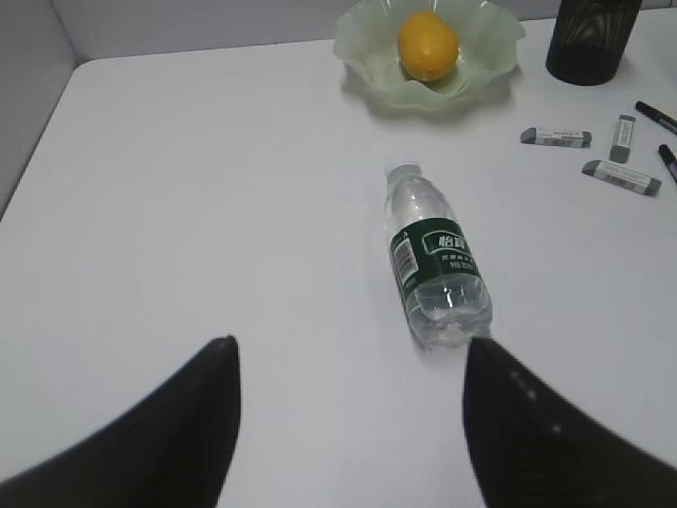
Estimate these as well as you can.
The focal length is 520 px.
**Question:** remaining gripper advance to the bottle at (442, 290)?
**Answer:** 22.5 cm

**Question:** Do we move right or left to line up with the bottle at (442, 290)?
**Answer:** right

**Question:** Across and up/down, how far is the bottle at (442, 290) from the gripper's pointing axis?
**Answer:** right: 6.8 cm, down: 9.0 cm

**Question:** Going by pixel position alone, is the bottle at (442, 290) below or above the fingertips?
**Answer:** above

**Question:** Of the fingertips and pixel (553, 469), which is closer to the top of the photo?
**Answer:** the fingertips

